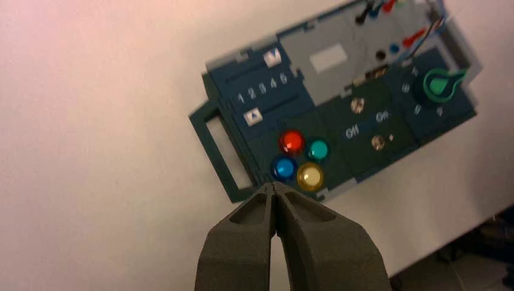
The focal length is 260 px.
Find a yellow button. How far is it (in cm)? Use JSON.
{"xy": [309, 176], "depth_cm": 30.8}
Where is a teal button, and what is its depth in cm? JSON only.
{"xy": [318, 148], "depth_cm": 31.2}
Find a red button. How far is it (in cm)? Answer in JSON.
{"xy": [291, 142], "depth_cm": 31.0}
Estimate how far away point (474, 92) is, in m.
0.451
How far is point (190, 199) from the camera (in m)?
0.383
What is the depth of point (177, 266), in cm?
37.0
